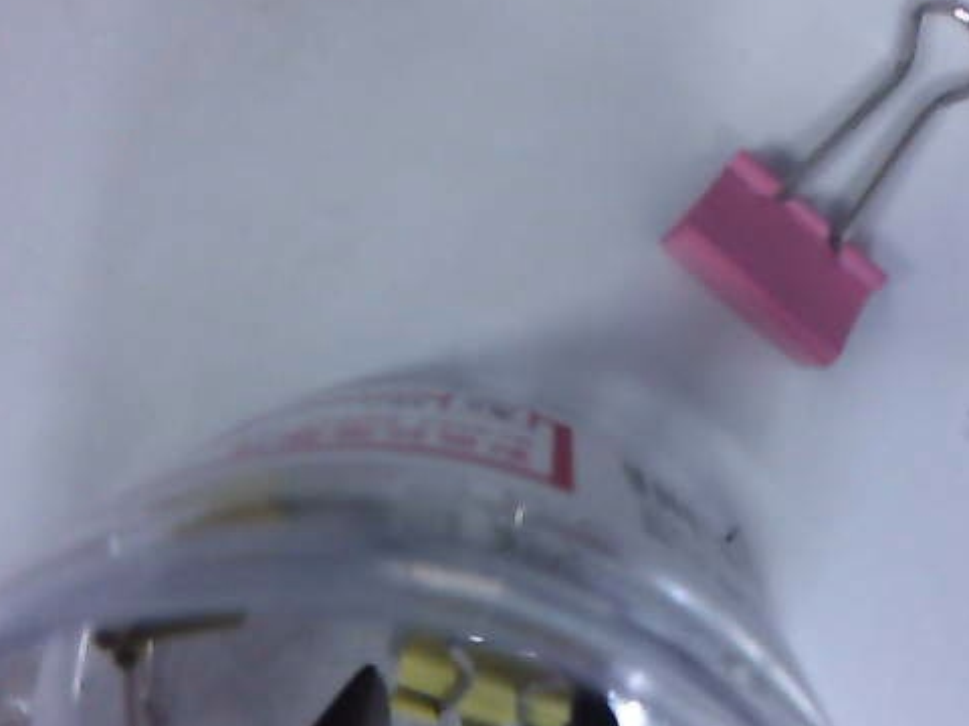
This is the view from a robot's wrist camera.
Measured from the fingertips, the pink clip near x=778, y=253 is 2.4 inches away.
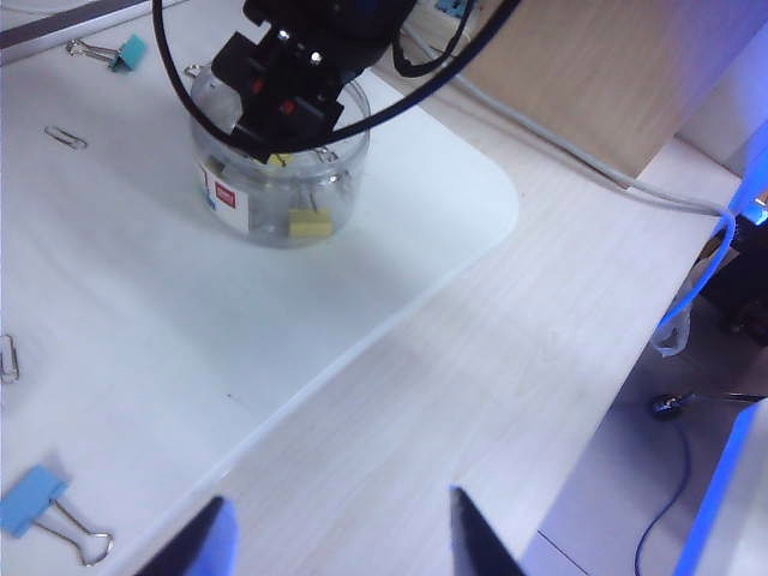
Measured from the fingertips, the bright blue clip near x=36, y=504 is 7.9 inches away.
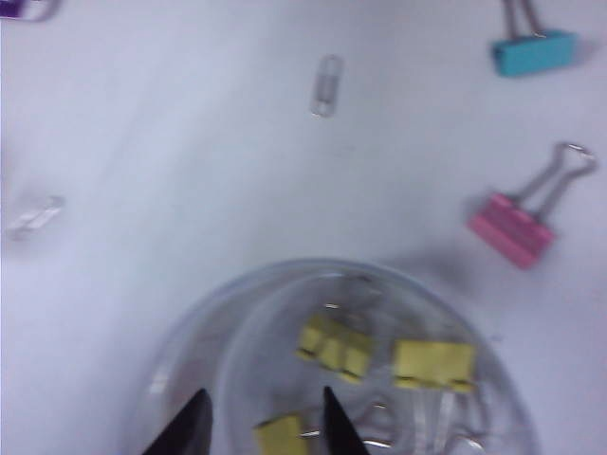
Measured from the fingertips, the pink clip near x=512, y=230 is 4.2 inches away.
